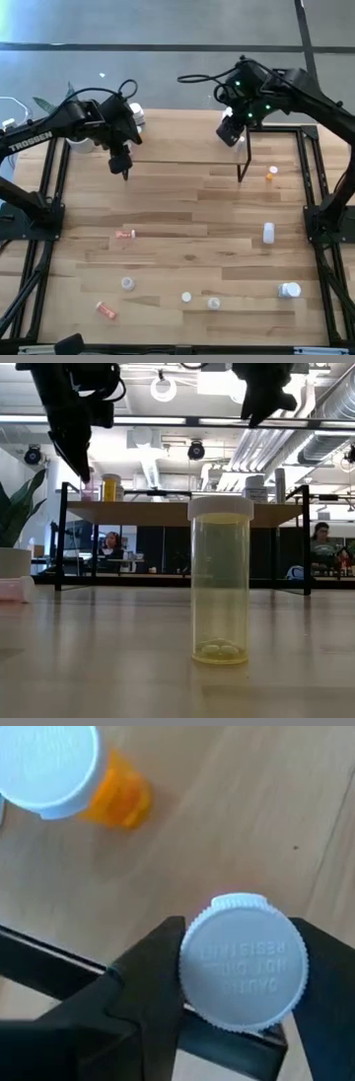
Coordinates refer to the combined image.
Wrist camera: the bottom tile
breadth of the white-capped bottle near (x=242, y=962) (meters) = 0.026
